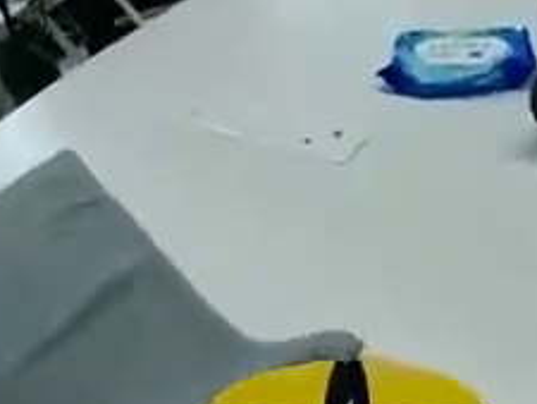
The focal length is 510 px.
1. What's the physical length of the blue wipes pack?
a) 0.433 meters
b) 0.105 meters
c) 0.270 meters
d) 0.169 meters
d
